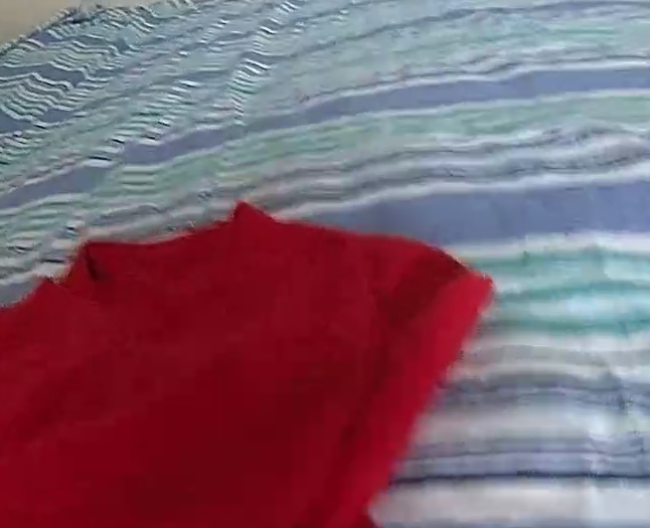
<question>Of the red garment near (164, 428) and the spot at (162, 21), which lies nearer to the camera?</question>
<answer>The red garment near (164, 428), by the look of it.</answer>
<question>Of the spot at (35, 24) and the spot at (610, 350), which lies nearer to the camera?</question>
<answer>The spot at (610, 350), by the look of it.</answer>
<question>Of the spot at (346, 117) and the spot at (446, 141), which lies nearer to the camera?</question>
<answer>The spot at (446, 141), by the look of it.</answer>
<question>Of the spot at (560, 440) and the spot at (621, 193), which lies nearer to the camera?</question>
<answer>The spot at (560, 440), by the look of it.</answer>
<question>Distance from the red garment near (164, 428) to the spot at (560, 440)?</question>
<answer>They're about 149 millimeters apart.</answer>
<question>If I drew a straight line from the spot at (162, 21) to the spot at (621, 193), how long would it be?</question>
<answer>That's roughly 1399 millimeters.</answer>
